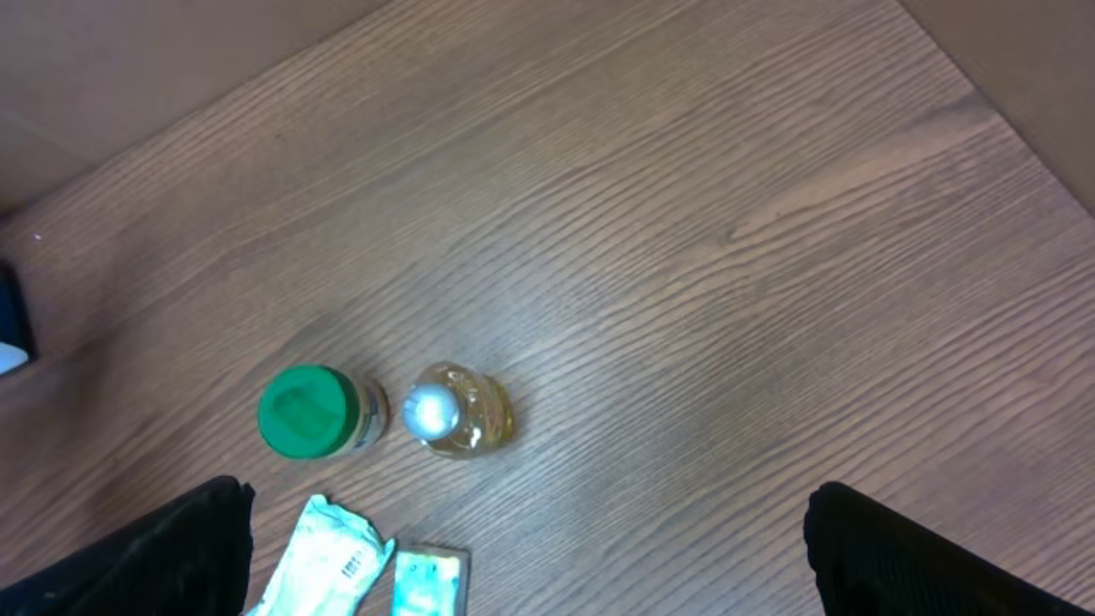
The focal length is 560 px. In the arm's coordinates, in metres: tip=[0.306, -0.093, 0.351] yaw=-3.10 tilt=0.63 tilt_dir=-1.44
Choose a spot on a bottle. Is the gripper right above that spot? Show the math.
Bottle: at (320, 413)
Where the gripper would land: (572, 437)
Offset right in the picture ~ -0.173 m
Offset up in the picture ~ 0.017 m
Picture right, in the arm's axes = (cos(yaw), sin(yaw)) = (cos(-3.10), sin(-3.10)) = (-0.999, -0.042)
Picture up, in the arm's axes = (-sin(yaw), cos(yaw)) = (0.042, -0.999)
Move = offset right * picture right + offset up * picture up = -0.173 * (-0.999, -0.042) + 0.017 * (0.042, -0.999) = (0.174, -0.010) m
New position = tip + move = (0.306, -0.093) + (0.174, -0.010) = (0.480, -0.103) m
Distance to move = sqrt(0.174**2 + (-0.010)**2) = 0.174 m
Lined up (within 0.02 m)? 0.174 >= 0.02, so no
